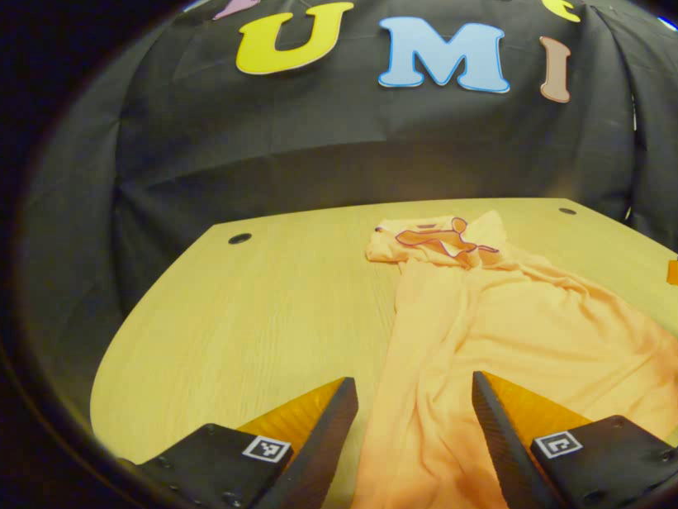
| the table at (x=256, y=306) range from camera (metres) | 0.367 |
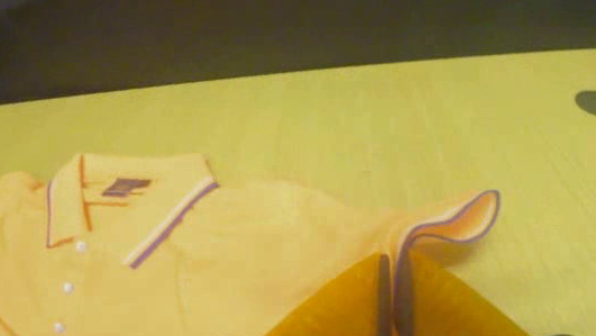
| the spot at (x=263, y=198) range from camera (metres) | 0.252 |
